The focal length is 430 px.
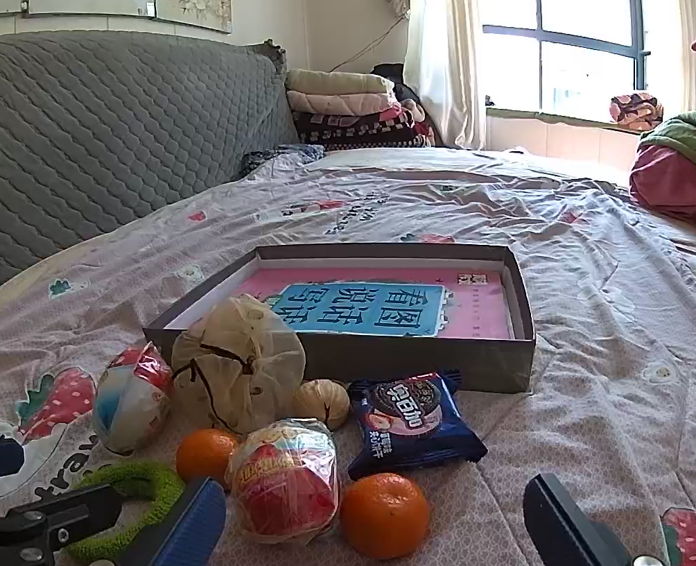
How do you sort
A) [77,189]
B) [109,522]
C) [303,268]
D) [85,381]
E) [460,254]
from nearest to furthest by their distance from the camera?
1. [109,522]
2. [85,381]
3. [460,254]
4. [303,268]
5. [77,189]

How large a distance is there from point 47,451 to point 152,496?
0.363ft

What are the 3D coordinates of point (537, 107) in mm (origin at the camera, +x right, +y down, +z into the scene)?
(1502, -1515, 3070)

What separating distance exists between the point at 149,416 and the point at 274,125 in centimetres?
172.8

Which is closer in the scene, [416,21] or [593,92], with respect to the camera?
[416,21]

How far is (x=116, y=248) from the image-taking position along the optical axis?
0.668m

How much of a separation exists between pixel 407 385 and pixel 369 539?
0.311 feet

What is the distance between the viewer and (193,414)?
24.5 centimetres

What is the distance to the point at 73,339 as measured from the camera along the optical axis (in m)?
0.384

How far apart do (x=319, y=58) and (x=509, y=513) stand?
3.064m

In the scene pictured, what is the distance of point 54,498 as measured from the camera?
110 millimetres

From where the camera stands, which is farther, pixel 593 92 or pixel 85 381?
pixel 593 92

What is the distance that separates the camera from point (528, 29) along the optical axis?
286.2 cm

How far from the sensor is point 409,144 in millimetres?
1999

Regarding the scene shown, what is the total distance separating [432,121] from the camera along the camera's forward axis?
2536 mm

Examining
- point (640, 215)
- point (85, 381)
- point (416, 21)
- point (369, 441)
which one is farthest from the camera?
point (416, 21)

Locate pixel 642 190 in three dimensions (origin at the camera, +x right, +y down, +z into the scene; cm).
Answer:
(67.5, -25.3, 81.2)

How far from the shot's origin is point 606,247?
1.715 ft

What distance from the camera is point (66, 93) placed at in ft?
2.514

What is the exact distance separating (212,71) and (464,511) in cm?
158.2

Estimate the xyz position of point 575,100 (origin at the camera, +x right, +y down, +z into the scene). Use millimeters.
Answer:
(1807, -1606, 2954)

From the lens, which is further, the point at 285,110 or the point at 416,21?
the point at 416,21

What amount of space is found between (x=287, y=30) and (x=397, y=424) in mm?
2783
